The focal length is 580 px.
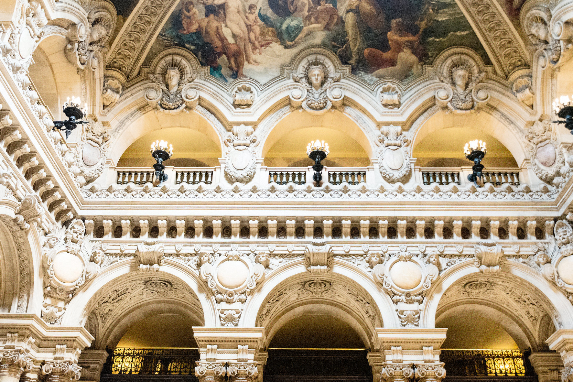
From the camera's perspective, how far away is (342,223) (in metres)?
11.7

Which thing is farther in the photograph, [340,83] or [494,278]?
[340,83]

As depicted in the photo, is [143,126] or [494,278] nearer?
[494,278]

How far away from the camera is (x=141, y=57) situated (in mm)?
13994

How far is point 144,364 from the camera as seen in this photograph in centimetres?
1341

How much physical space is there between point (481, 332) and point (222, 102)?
8.51 metres

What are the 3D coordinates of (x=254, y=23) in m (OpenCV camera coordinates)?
(-0.77, -4.01, 13.84)

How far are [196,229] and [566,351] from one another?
24.5 feet

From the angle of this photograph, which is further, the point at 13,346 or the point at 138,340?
the point at 138,340

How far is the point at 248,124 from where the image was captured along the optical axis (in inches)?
534

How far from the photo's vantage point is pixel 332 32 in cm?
1403

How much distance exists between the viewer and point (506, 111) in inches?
533

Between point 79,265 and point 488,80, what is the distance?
33.1ft

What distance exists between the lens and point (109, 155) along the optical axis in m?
13.2

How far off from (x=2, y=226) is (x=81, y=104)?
3.72m

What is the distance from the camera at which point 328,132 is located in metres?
15.2

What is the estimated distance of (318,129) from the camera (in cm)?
1509

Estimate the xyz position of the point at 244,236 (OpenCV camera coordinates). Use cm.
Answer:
(-87, 95, 1203)

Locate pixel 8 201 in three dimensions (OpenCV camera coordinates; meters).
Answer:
(-4.54, 0.17, 9.58)

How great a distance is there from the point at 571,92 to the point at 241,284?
27.2 feet

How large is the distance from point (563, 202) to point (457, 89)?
3.78m
